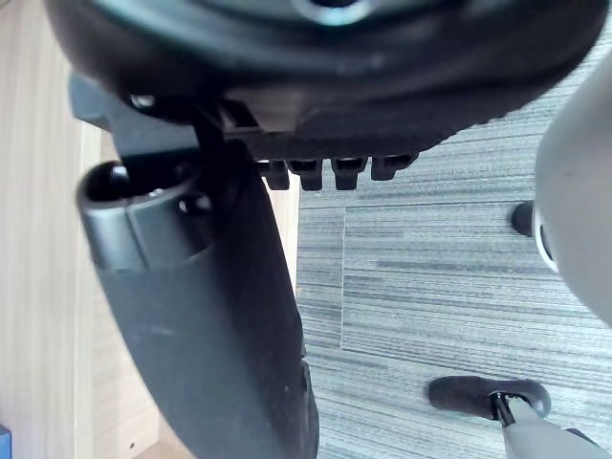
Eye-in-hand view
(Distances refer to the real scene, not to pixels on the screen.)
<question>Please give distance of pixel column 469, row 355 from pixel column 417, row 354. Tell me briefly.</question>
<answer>~9.4 cm</answer>
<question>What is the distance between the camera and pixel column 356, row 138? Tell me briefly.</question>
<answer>Estimated at 6.5 cm.</answer>
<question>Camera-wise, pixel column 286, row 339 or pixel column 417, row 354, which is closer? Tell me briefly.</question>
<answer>The nearer one is pixel column 286, row 339.</answer>
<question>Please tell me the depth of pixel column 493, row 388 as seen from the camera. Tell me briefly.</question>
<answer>Around 51.9 cm.</answer>
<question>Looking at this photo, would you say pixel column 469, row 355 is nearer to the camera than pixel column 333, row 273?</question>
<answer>Yes</answer>
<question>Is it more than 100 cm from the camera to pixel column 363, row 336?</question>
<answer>No</answer>
